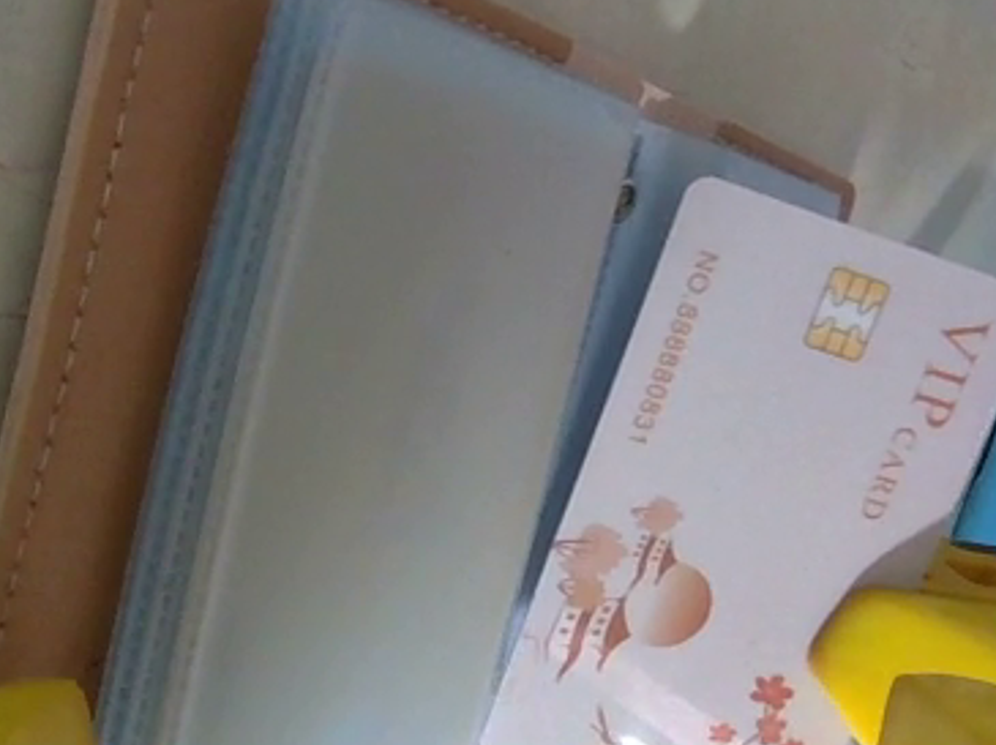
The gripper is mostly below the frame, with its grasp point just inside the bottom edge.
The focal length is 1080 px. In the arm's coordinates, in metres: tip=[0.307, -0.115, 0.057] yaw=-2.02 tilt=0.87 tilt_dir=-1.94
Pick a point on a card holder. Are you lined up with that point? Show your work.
Card holder: pixel (137, 219)
Where the gripper would land, going straight down: (281, 612)
Error right in the image ≈ -0.004 m
Error up in the image ≈ 0.040 m
Image right, in the arm's axes = (cos(yaw), sin(yaw)) = (cos(-2.02), sin(-2.02)) = (-0.434, -0.901)
Image up, in the arm's axes = (-sin(yaw), cos(yaw)) = (0.901, -0.434)
Move = error right × image right + error up × image up = -0.004 × (-0.434, -0.901) + 0.040 × (0.901, -0.434) = (0.038, -0.014) m
New position = tip + move = (0.307, -0.115) + (0.038, -0.014) = (0.345, -0.129) m
Length of the move = √(0.038² + (-0.014)²) = 0.040 m
Lined up (within 0.02 m)? 0.040 ≥ 0.02, so no
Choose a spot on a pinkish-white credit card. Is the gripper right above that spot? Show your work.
Pinkish-white credit card: pixel (765, 492)
Where the gripper would land, going straight down: (281, 612)
Error right in the image ≈ 0.068 m
Error up in the image ≈ -0.009 m (measured parallel to the ground, though from here the point appears above the landing spot)
Image right, in the arm's axes = (cos(yaw), sin(yaw)) = (cos(-2.02), sin(-2.02)) = (-0.434, -0.901)
Image up, in the arm's axes = (-sin(yaw), cos(yaw)) = (0.901, -0.434)
Move = error right × image right + error up × image up = 0.068 × (-0.434, -0.901) + (-0.009) × (0.901, -0.434) = (-0.038, -0.057) m
New position = tip + move = (0.307, -0.115) + (-0.038, -0.057) = (0.269, -0.172) m
Length of the move = √((-0.038)² + (-0.057)²) = 0.069 m
Lined up (within 0.02 m)? 0.069 ≥ 0.02, so no
